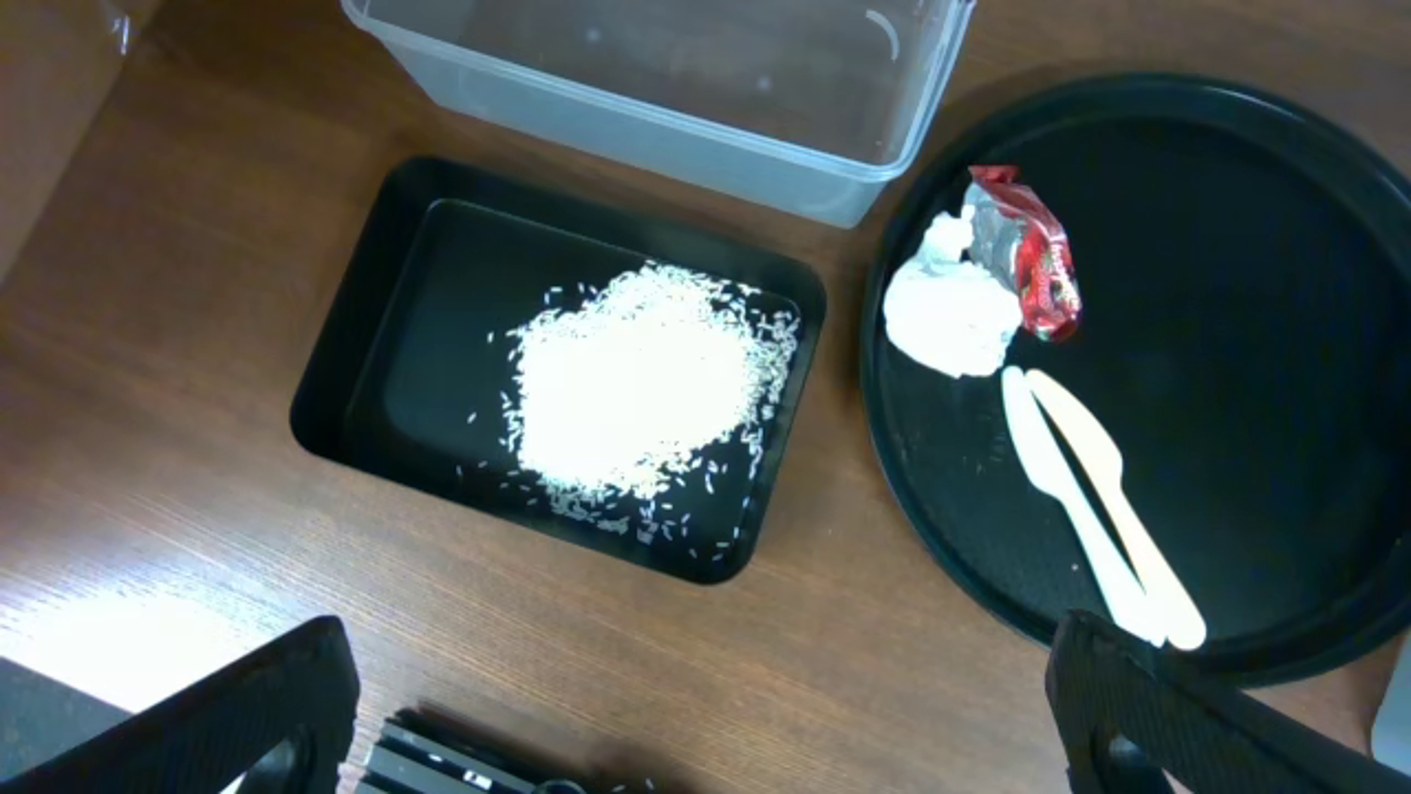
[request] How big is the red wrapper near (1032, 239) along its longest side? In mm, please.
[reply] around 101 millimetres
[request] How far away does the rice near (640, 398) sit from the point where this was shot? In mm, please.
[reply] Maybe 430 millimetres.
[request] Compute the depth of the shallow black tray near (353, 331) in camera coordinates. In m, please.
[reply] Roughly 0.425 metres from the viewpoint.
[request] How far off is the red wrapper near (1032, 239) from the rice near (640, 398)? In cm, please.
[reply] About 24.0 centimetres apart.
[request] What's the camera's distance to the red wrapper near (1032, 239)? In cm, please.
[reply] Looks like 39.6 centimetres.
